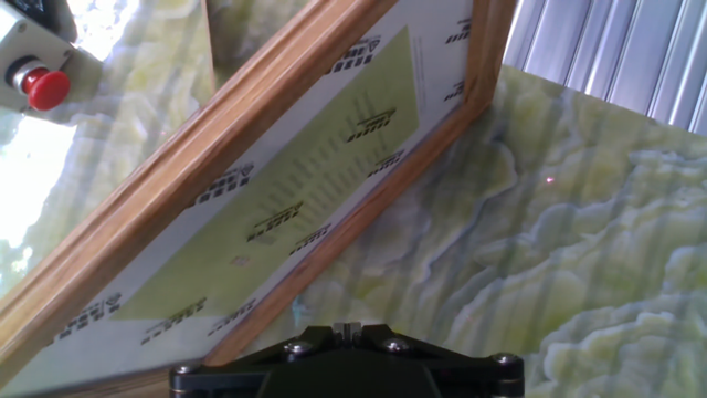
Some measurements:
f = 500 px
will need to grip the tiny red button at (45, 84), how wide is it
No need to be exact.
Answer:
The tiny red button at (45, 84) is approximately 3 cm in width.
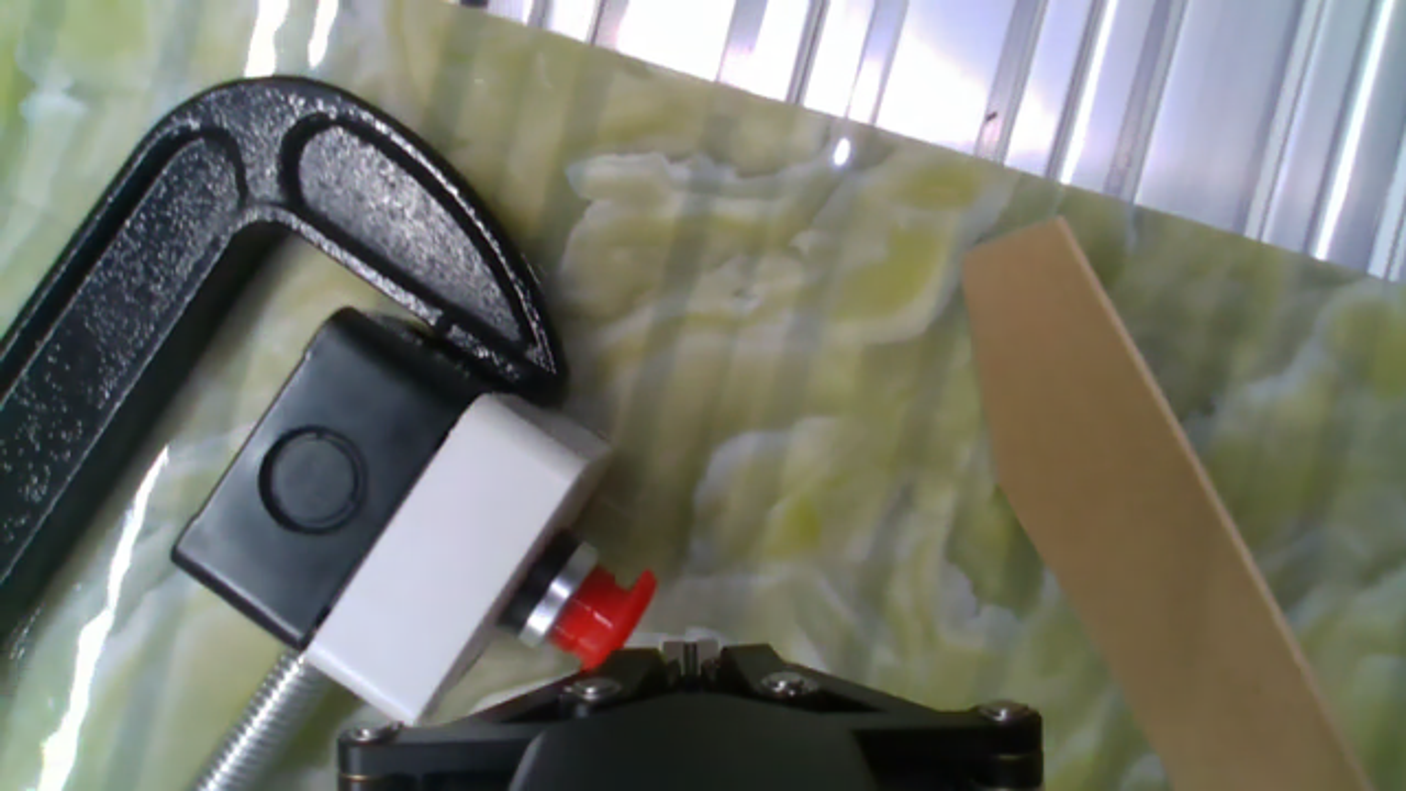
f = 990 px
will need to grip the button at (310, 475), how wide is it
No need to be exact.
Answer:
The button at (310, 475) is approximately 2 cm in width.
